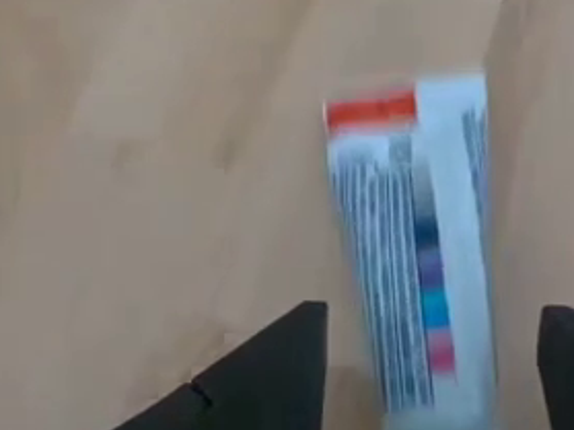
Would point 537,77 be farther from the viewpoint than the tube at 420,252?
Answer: yes
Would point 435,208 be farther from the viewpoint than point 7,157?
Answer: no
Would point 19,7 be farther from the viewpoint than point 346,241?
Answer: yes
